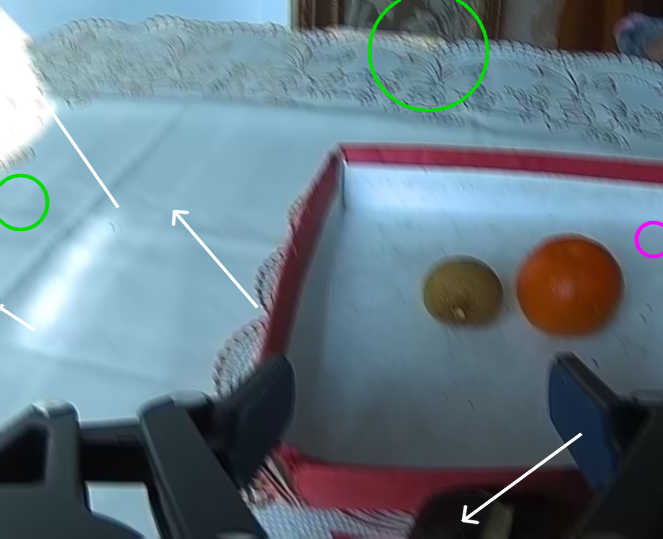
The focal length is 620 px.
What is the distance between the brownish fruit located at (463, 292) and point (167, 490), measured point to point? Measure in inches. 6.9
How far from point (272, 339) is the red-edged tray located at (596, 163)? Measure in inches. 8.0
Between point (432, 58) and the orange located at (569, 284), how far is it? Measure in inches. 14.9
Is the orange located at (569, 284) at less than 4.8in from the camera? No
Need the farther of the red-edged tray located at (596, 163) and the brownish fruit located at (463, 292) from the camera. red-edged tray
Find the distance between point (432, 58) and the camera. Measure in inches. 21.5
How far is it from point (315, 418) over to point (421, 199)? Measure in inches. 5.9
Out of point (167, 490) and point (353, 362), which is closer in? point (167, 490)
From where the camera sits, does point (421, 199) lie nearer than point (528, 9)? Yes
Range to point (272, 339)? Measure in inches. 8.0
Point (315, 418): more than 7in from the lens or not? Yes
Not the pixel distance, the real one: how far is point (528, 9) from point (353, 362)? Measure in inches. 43.4
